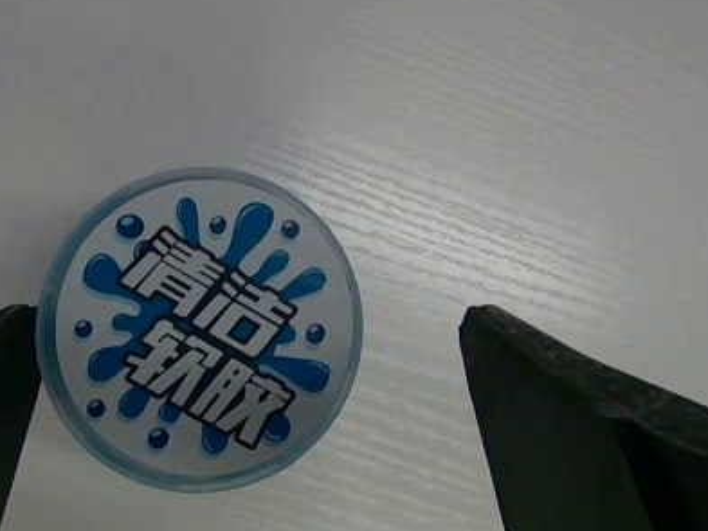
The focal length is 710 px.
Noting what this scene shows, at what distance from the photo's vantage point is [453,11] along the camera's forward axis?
0.751 feet

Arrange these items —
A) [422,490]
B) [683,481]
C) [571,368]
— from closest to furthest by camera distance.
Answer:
[683,481] → [571,368] → [422,490]

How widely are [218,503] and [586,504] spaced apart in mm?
133

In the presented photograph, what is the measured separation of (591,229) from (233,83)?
0.414ft

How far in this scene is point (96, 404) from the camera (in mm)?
129

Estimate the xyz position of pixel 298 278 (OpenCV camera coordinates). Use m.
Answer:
(-0.011, 0.002, 0.141)

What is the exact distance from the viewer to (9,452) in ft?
0.422

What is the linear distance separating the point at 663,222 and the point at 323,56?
0.421 feet

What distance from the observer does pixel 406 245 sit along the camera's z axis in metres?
0.222

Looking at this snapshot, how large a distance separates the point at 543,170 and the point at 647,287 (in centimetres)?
5.4

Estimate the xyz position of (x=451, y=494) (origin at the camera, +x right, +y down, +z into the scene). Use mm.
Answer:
(29, 71, 224)

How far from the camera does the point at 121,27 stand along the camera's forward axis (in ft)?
0.650

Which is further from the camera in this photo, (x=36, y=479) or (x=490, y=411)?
(x=36, y=479)

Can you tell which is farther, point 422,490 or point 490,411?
point 422,490

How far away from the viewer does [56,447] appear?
0.191 m

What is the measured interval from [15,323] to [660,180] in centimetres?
21.0

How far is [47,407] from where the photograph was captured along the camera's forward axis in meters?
0.190

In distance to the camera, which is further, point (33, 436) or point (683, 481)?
point (33, 436)

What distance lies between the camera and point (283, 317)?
13.9 centimetres

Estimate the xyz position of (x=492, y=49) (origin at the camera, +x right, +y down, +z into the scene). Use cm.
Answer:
(4.5, -7.0, 23.2)

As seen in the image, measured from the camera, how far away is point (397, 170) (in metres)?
0.222

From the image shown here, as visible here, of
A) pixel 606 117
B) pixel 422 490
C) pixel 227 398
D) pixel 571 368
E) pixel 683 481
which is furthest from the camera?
pixel 606 117
